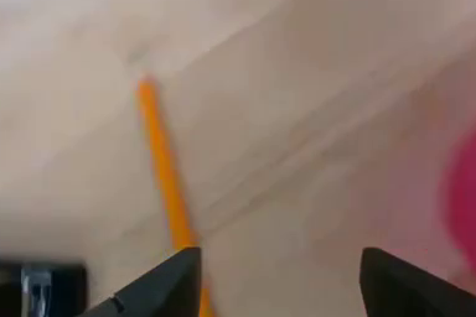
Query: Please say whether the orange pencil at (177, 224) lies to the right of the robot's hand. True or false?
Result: false
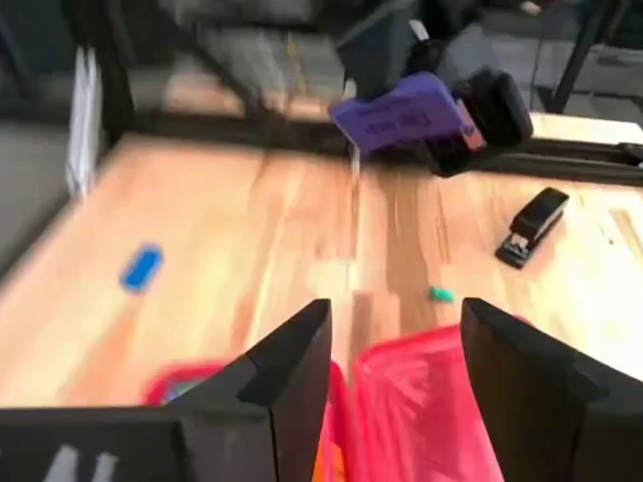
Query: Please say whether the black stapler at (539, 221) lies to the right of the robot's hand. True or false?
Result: true
